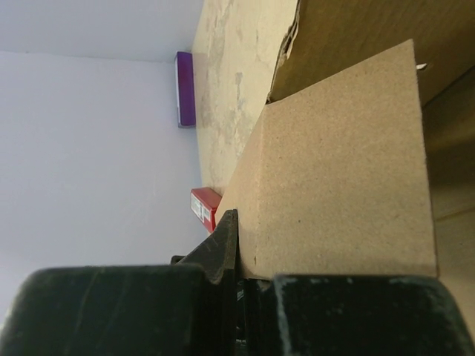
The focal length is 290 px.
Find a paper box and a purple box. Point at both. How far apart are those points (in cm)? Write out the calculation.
Paper box: at (335, 170), depth ≈ 7.8 cm
Purple box: at (185, 89), depth ≈ 74.7 cm
Offset across the image ≈ 29.2 cm
Depth offset = 74.7 - 7.8 = 66.9 cm
Distance = sqrt(offset across the image^2 + depth offset^2) = sqrt(29.2^2 + 66.9^2) = 73.0 cm
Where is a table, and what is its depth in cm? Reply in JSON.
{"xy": [223, 75], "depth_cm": 50.0}
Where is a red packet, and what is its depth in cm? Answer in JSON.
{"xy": [204, 208], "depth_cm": 53.2}
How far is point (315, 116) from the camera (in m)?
0.087
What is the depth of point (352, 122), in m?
0.080
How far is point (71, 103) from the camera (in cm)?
71.0
